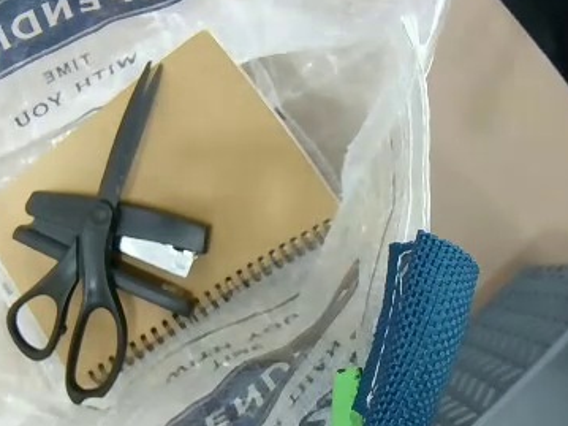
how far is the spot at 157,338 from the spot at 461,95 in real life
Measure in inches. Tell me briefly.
My estimate is 10.5 in.
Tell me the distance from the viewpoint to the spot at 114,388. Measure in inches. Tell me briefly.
Somewhere near 12.5 in.
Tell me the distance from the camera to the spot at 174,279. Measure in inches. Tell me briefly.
13.0 in.
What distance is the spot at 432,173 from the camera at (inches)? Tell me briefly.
Around 15.4 in.
